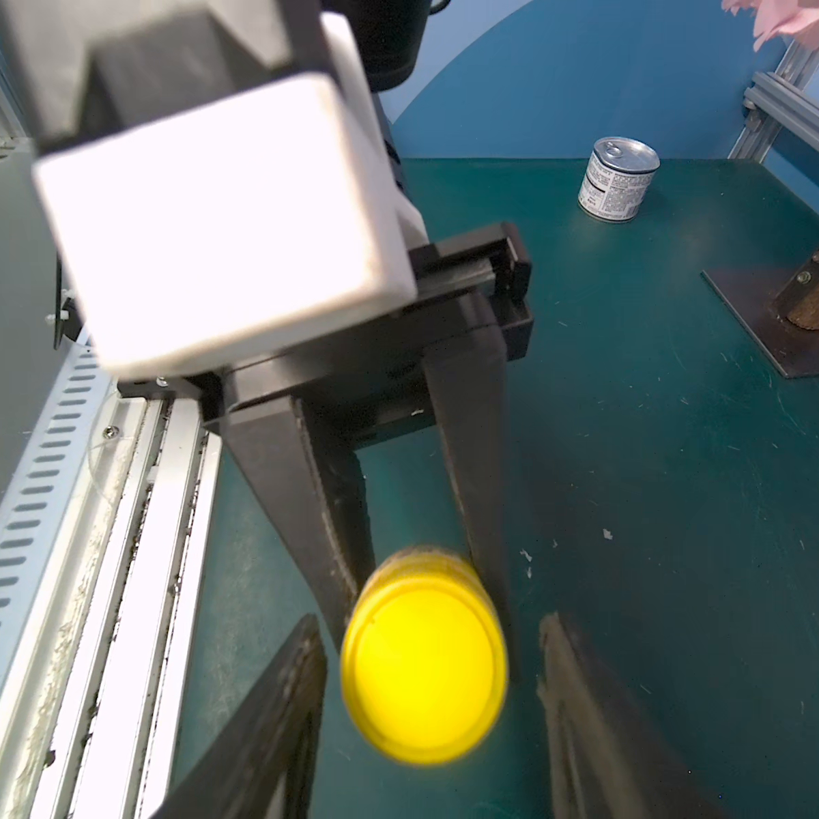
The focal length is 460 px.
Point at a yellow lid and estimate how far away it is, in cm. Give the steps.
Location: (421, 646)
Endpoints: (341, 656), (506, 656)
Size in pixels = 506 - 341 = 165 px
Physical size ~ 3.2 cm
Distance = focal length * physical size / size in pixels = 460 * 3.2 / 165 = 8.9 cm
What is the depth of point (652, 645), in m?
0.277
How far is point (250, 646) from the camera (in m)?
0.260
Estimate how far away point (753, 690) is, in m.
0.267
